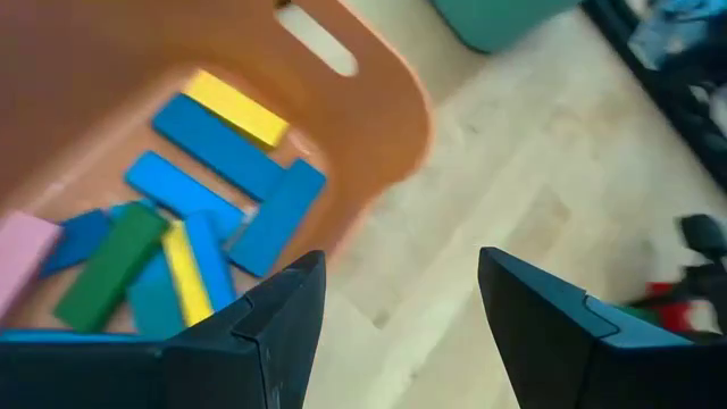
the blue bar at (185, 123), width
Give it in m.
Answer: My estimate is 0.031 m.
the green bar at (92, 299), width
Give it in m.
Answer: My estimate is 0.024 m.
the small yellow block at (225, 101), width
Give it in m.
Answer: My estimate is 0.023 m.
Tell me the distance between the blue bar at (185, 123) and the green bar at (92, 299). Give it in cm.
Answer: About 12.2 cm apart.
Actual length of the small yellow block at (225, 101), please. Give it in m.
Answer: I make the small yellow block at (225, 101) about 0.073 m.
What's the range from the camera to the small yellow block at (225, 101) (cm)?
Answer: 26.5 cm or so.
